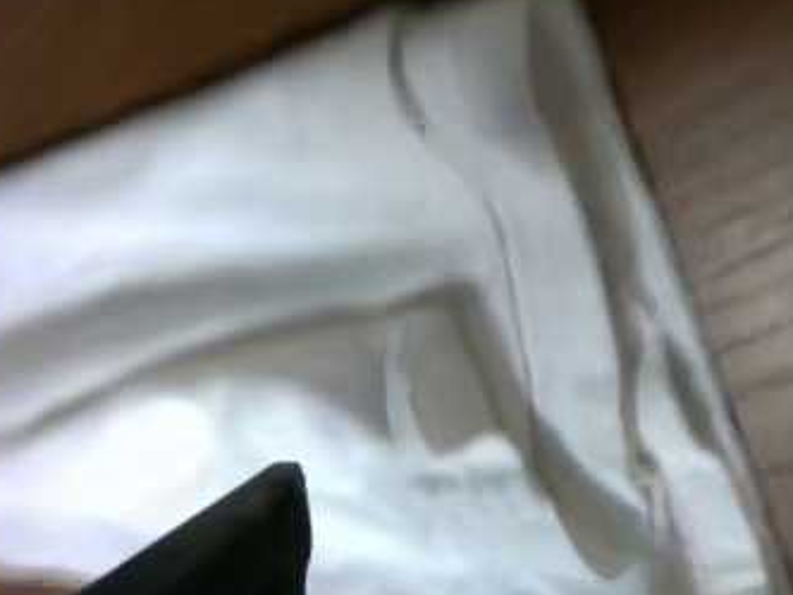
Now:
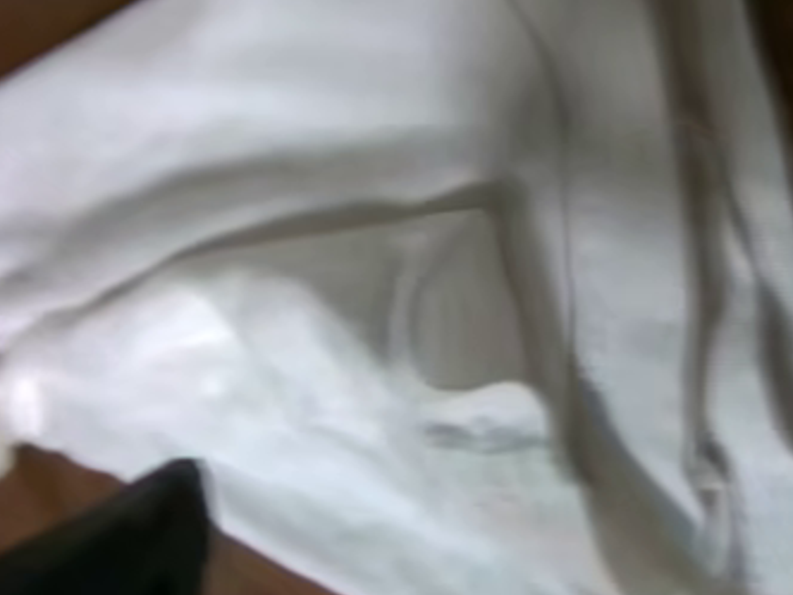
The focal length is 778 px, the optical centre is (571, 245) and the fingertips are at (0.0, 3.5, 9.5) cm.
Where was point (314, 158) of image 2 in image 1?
[270, 275]
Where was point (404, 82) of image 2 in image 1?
[358, 214]
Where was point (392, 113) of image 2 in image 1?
[348, 237]
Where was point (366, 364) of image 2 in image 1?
[364, 439]
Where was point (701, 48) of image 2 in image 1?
[600, 186]
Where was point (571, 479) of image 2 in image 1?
[544, 498]
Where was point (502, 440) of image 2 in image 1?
[484, 479]
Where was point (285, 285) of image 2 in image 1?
[279, 387]
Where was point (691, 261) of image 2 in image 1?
[612, 330]
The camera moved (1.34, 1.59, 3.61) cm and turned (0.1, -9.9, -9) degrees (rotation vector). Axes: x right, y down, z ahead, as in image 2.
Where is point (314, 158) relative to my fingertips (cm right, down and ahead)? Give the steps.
Match in image 1: (270, 275)
Lens distortion: small
With the camera's turn undone = (270, 275) rotated by (-0.1, 9.9, 9) degrees = (415, 240)
Disparity in x = 415 - 314 = 101 px
Pixels from centre = 415 - 571 = -156 px
Depth = (focal length × move right - pixels from centre × move ahead) / disparity = (778 × 1.34 - (-156) × 3.61) / 101 = (1042.52 - (-563.16)) / 101 = 1605.68 / 101 = 15.9 cm
Right of the camera = (x - centre x) × depth / focal length = (314 - 571) × 15.9 / 778 = -5.3 cm
Down from the camera = (y - centre y) × depth / focal length = (158 - 245) × 15.9 / 778 = -1.8 cm
Offset = (right, down, depth) - fingertips = (-5.3, -1.8, 15.9) - (0.0, 3.5, 9.5) = (-5.3, -5.3, 6.4) cm
Is that point where the fingertips would close? no
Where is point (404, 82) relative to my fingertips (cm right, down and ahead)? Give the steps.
Match in image 1: (358, 214)
Lens distortion: small
With the camera's turn undone = (358, 214) rotated by (-0.1, 9.9, 9) degrees = (504, 195)
Disparity in y = 195 - 82 = 113 px
Pixels from centre = 195 - 245 = -50 px
Depth = (focal length × move down - pixels from centre × move ahead) / disparity = (778 × 1.59 - (-50) × 3.61) / 113 = (1237.02 - (-180.5)) / 113 = 1417.52 / 113 = 12.5 cm
Right of the camera = (x - centre x) × depth / focal length = (404 - 571) × 12.5 / 778 = -2.7 cm
Down from the camera = (y - centre y) × depth / focal length = (82 - 245) × 12.5 / 778 = -2.6 cm
Offset = (right, down, depth) - fingertips = (-2.7, -2.6, 12.5) - (0.0, 3.5, 9.5) = (-2.7, -6.1, 3.0) cm
Is that point where the fingertips would close? no
